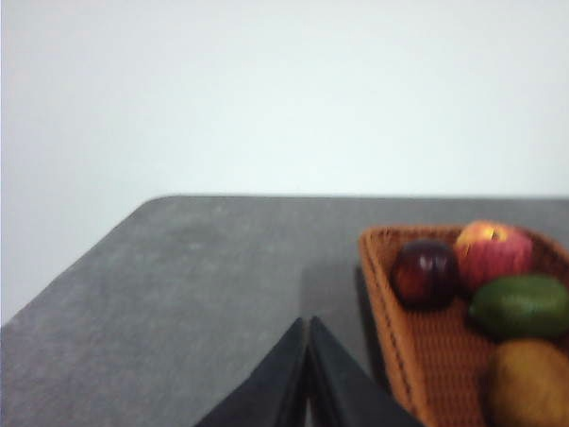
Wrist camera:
Query: Fingertips to the brownish-orange fruit @ (537, 393): how far? No need to be exact.
Result: 20 cm.
Query: What's the horizontal offset of the dark purple fruit @ (424, 272) from the tool tip in this view? No need to be exact.
Result: 10 cm to the right.
Query: fingertips—the red fruit @ (493, 251) distance? No need to be exact.
Result: 31 cm.
Query: Is the green fruit @ (524, 304) inside 20 cm of the manipulator's finger tips? Return a boolean.
Result: False
